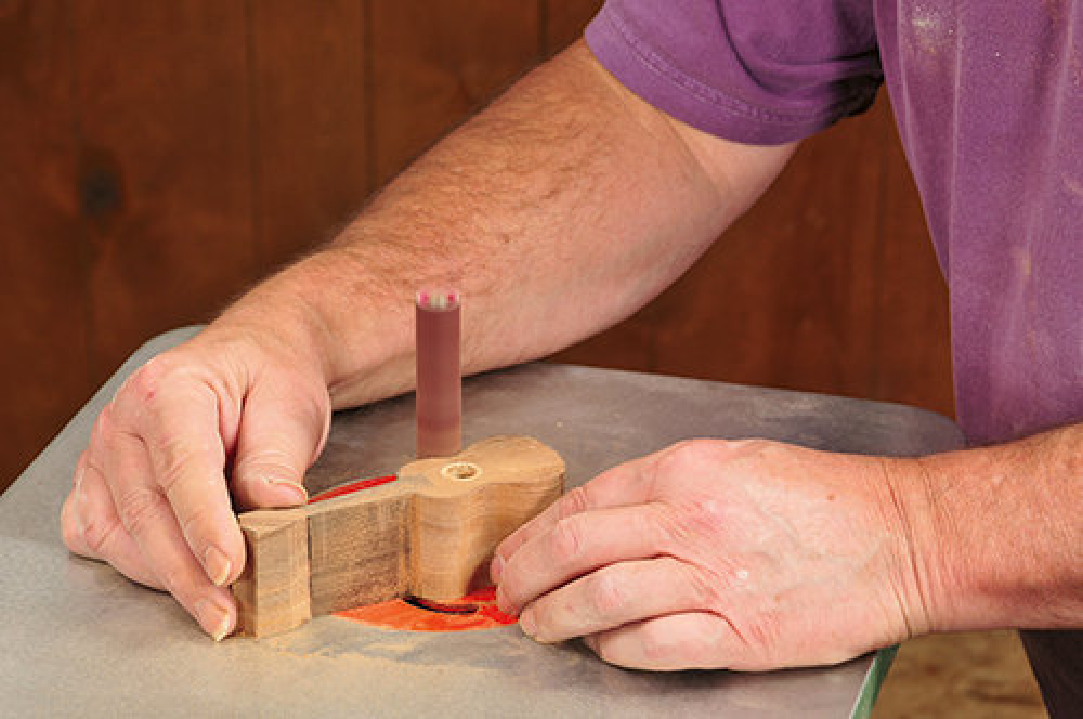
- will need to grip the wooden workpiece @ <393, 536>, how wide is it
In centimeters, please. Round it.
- 4 cm.
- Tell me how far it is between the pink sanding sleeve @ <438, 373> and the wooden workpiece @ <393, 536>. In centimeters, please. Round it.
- 6 cm.
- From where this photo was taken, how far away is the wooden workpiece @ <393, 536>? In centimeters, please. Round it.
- 62 cm.
